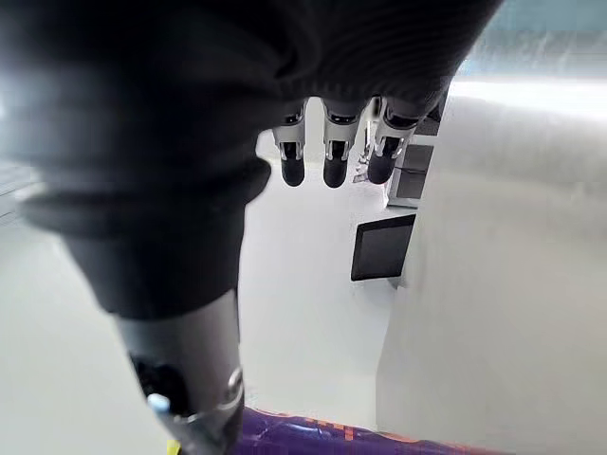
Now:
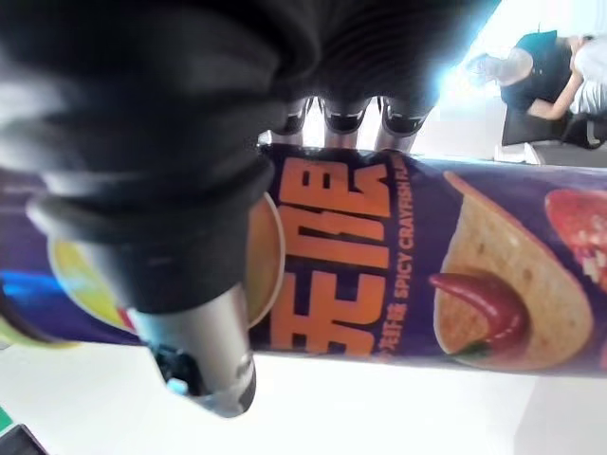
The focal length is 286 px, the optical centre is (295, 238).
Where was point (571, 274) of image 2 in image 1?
out of view
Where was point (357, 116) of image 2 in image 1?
on the gripper
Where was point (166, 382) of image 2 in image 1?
on the gripper
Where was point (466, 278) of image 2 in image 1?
out of view
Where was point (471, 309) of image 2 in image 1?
out of view
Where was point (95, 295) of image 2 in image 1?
out of view
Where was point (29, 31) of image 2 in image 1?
on the gripper
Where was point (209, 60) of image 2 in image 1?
on the gripper
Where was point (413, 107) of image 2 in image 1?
on the gripper
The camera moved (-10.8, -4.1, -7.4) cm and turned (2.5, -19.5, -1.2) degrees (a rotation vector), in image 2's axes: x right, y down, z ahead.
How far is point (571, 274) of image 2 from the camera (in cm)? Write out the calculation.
Match in image 1: out of view, so can't triangulate
Depth ≈ 8.5 cm
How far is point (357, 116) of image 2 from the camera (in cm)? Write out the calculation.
Match in image 1: it moves with the camera, so can't triangulate
Depth ≈ 11.1 cm
